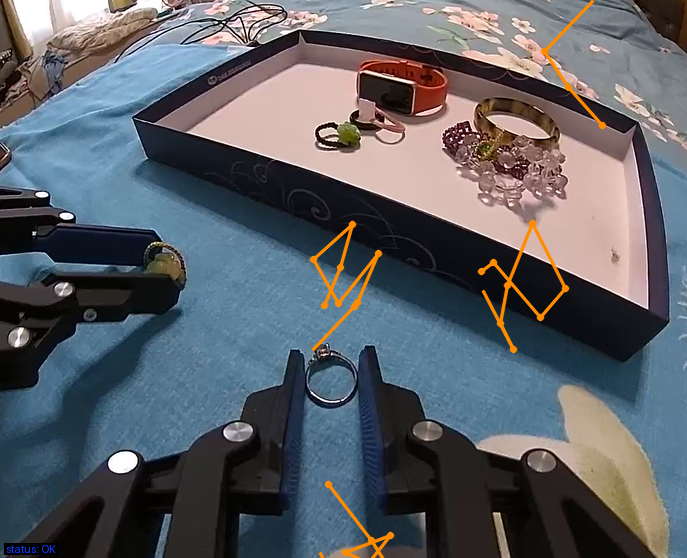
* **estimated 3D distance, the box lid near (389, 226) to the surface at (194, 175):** 125 millimetres.
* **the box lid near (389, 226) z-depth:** 147 millimetres.
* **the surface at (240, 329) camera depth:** 141 millimetres.
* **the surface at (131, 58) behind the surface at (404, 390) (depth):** 276 millimetres.
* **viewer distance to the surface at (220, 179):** 189 millimetres.
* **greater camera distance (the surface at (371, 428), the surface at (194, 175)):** The surface at (194, 175).
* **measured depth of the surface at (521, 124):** 230 millimetres.
